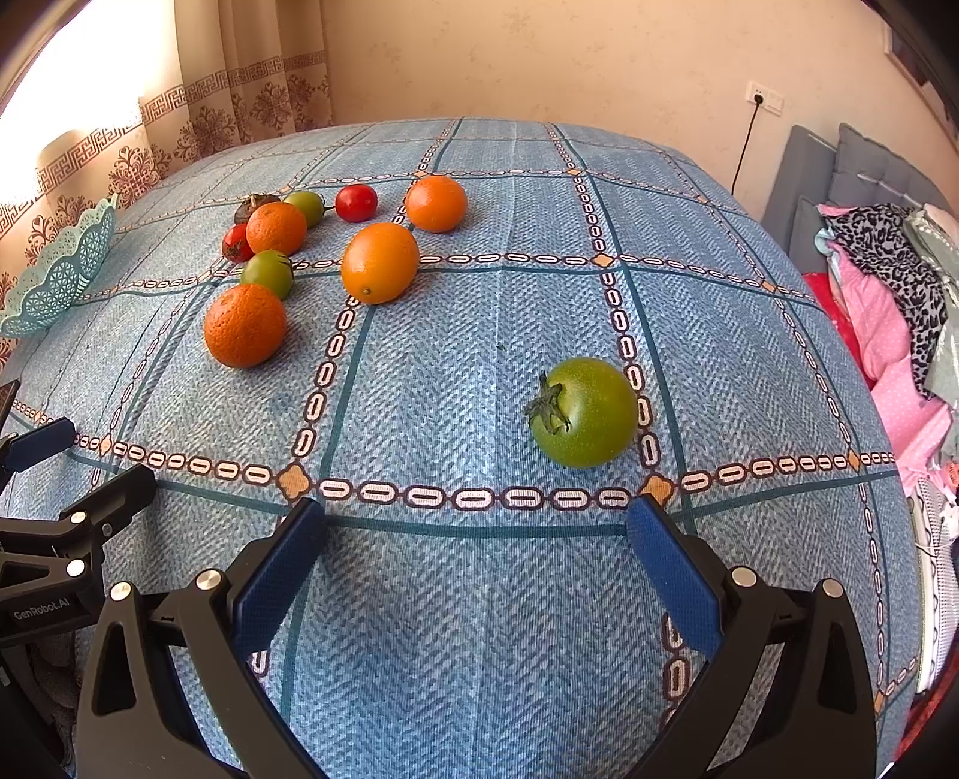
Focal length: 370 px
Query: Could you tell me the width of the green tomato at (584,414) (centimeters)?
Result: 3.3
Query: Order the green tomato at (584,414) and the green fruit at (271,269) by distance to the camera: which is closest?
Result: green tomato
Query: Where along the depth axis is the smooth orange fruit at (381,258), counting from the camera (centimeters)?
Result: 15.0
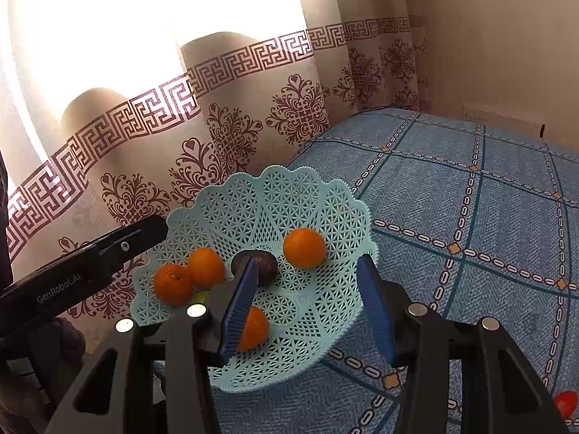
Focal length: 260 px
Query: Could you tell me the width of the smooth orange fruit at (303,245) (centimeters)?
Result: 3.5
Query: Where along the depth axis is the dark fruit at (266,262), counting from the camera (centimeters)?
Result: 21.6
